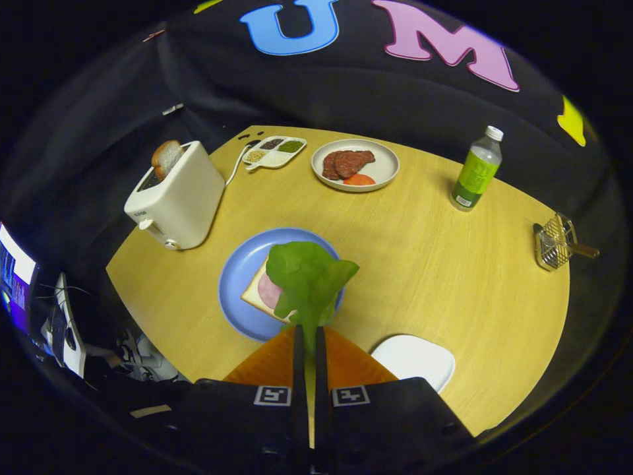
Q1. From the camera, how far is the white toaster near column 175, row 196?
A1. 311 millimetres

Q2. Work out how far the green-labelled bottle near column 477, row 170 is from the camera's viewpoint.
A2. 287 millimetres

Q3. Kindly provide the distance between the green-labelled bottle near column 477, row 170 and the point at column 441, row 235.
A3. 156 millimetres

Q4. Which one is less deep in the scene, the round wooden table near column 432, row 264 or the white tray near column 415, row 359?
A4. the white tray

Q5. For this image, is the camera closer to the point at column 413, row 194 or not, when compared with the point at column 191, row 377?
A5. no

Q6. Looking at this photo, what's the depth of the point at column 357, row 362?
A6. 94 millimetres

